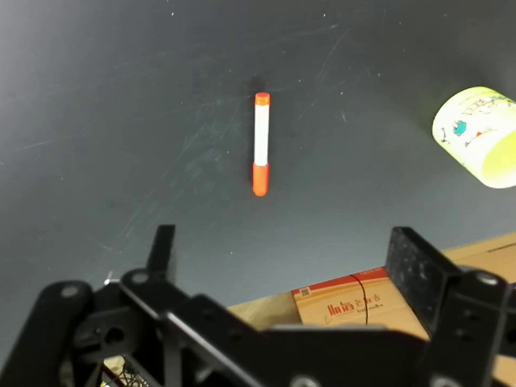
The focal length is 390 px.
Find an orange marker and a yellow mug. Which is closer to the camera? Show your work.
Orange marker: pixel (262, 142), depth: about 47.8 cm
Yellow mug: pixel (483, 129), depth: about 43.1 cm
Compare the depths: 43.1 < 47.8
Closer: yellow mug
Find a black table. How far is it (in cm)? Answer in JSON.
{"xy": [26, 215], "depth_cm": 52.8}
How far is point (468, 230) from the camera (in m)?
0.641
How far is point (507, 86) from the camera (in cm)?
48.8
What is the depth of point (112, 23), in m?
0.397
